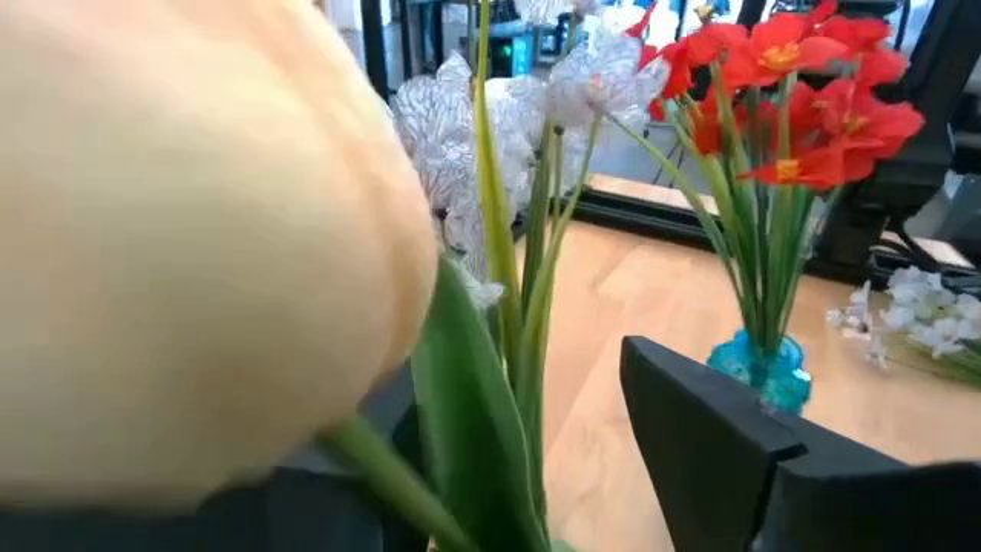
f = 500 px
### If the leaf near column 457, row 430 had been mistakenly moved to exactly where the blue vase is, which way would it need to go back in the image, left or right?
left

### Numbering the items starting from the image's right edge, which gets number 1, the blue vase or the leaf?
the blue vase

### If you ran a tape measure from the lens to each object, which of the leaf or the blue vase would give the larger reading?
the blue vase

